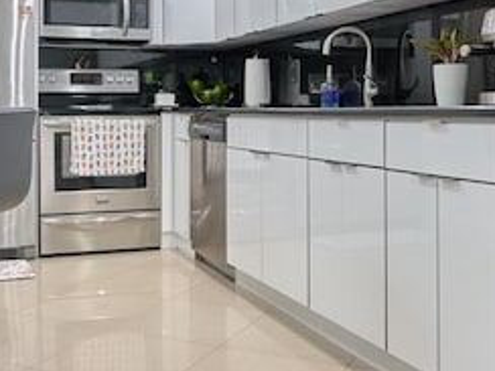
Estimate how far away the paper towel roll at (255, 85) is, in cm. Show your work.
Opposite edges: (256, 56), (256, 107)
Physical size ≈ 32.2 cm
Size in pixels = 107 - 56 = 51 px
Focal length ≈ 680 px
Distance from the camera = focal length * physical size / size in pixels = 680 * 32.2 / 51 = 429.3 cm
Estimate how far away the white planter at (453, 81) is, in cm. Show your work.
Opposite edges: (448, 61), (448, 107)
Physical size ≈ 16.8 cm
Size in pixels = 107 - 61 = 46 px
Distance from the camera = focal length * physical size / size in pixels = 680 * 16.8 / 46 = 248.3 cm
